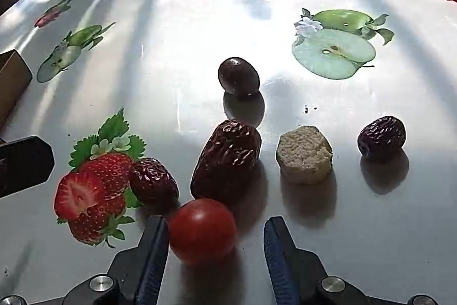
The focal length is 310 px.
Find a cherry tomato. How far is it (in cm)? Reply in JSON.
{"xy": [202, 226], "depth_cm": 11.9}
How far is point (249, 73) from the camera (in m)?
0.179
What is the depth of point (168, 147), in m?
0.184
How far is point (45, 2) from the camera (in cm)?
47.5
